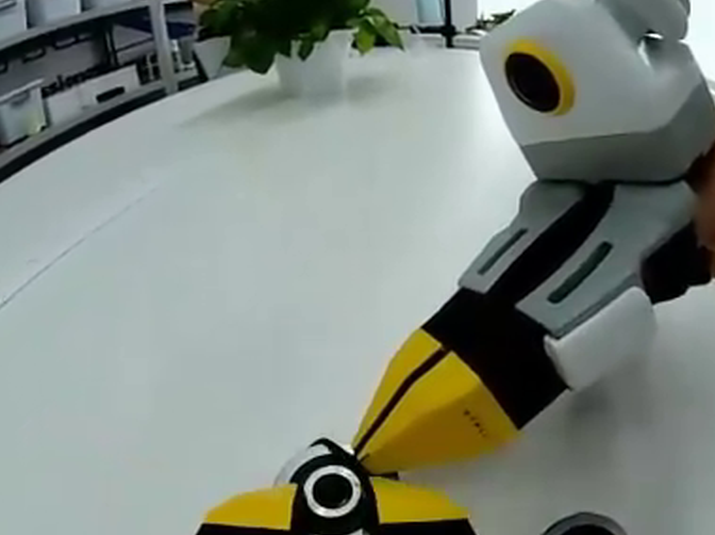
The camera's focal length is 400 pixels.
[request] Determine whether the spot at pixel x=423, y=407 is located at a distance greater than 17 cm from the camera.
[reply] No
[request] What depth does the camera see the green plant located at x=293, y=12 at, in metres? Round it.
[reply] 0.58 m
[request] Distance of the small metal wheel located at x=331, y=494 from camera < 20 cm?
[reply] Yes
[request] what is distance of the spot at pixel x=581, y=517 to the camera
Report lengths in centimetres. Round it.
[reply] 10 cm
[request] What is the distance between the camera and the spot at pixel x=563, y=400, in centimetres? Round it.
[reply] 16 cm
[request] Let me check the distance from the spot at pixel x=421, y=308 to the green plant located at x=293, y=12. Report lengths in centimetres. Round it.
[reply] 60 cm
